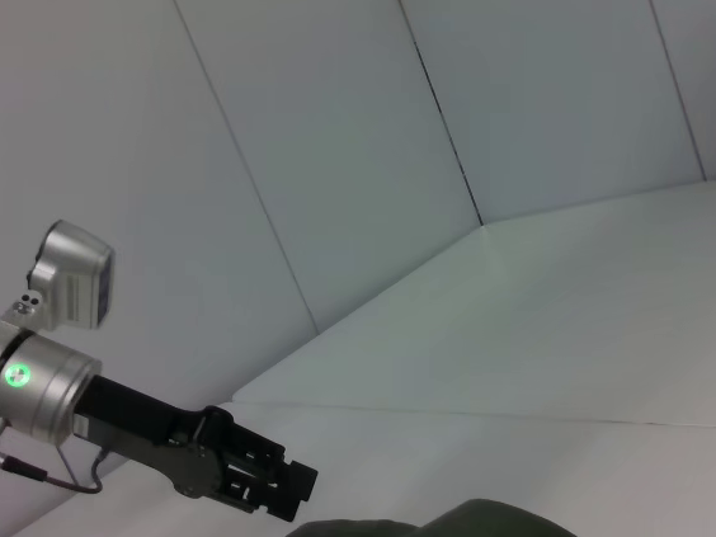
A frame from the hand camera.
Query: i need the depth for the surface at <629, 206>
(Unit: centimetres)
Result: around 109.5 cm
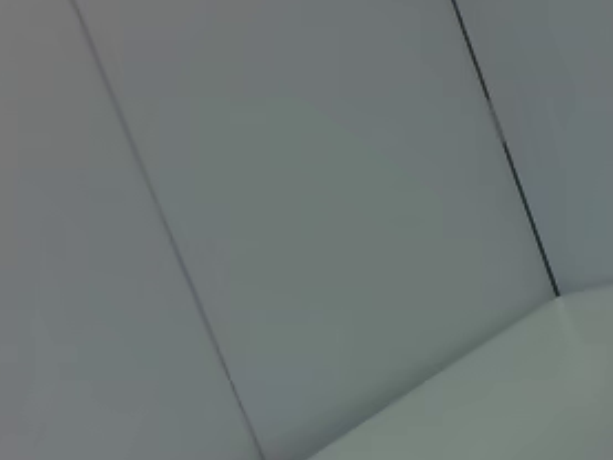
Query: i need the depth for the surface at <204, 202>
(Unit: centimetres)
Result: around 114.5 cm
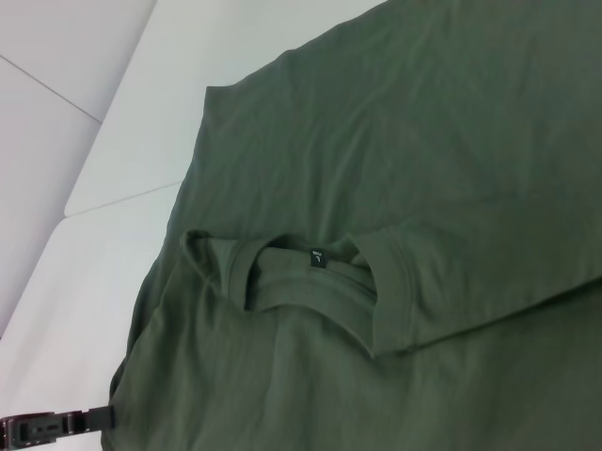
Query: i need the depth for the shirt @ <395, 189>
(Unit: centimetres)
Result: around 42.6 cm
